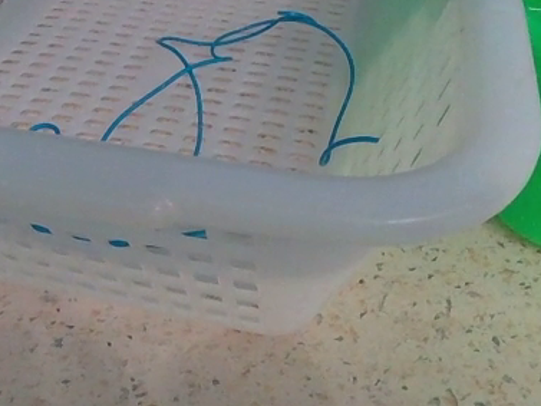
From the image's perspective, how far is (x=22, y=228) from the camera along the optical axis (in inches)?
5.50

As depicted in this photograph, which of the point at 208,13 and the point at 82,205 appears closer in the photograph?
the point at 82,205

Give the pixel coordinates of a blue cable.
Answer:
(287, 16)

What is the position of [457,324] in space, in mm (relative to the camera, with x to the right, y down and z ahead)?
(65, 43, 195)

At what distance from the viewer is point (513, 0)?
14.1cm

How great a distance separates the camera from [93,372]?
6.98 inches

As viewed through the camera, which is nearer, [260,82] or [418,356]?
[418,356]

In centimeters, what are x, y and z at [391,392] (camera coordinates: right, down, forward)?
(3.8, 6.0, 17.7)

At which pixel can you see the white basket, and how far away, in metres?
(233,192), 0.087 metres

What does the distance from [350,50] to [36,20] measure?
0.176 metres

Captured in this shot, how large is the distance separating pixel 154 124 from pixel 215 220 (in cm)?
17.9

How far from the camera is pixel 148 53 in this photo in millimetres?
295

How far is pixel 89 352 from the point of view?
7.17 inches

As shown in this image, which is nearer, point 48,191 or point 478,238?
point 48,191

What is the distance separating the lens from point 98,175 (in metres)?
0.088

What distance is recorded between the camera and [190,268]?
0.459ft

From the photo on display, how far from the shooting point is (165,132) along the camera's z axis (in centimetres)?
25.2

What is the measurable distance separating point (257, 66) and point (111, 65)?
2.95 inches

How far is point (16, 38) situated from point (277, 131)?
0.157m
